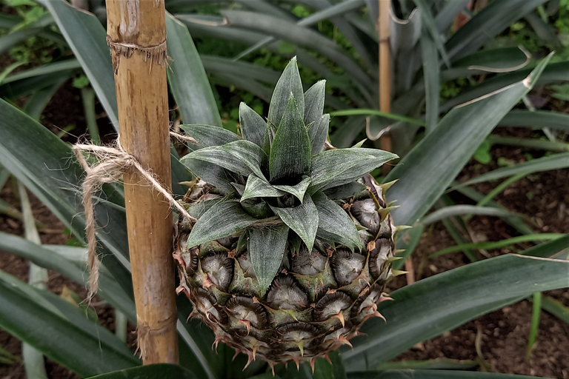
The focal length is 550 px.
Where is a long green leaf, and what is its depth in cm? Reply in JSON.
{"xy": [450, 149], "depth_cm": 37.8}
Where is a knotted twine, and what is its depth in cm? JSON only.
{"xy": [112, 175], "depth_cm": 25.9}
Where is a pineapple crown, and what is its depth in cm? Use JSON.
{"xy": [278, 178], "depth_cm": 28.0}
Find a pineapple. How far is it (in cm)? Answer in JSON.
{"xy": [283, 232], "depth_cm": 27.3}
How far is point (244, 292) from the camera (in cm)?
28.1
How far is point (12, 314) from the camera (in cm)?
29.6
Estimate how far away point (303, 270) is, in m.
0.282
